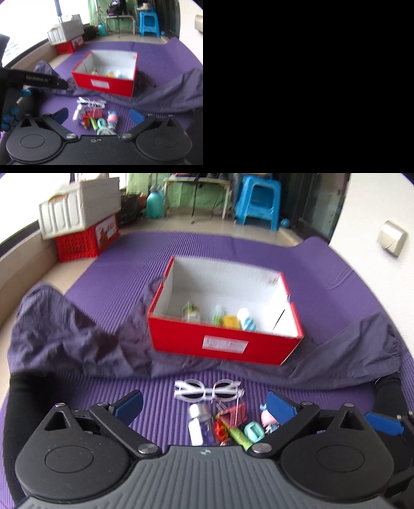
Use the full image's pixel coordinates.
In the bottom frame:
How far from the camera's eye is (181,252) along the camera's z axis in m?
0.75

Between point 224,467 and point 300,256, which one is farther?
point 300,256

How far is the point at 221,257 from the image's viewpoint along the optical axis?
2.433ft

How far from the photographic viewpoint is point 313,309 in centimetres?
56.8

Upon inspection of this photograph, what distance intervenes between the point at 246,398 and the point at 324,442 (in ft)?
1.00

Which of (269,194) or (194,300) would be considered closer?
(194,300)

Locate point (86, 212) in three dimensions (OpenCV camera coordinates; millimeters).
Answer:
(-478, -534, 535)

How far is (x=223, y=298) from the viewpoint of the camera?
0.51 meters

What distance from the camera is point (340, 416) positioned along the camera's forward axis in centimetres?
6.6

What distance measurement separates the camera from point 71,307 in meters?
0.30

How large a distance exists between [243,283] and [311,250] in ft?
2.24

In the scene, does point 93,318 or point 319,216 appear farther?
point 319,216

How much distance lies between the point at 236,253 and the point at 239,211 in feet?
2.43

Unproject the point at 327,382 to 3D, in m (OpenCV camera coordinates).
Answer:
(0.271, 0.085, 0.358)

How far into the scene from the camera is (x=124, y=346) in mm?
366

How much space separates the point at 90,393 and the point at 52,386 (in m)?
0.10

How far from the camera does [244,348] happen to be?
1.162 feet
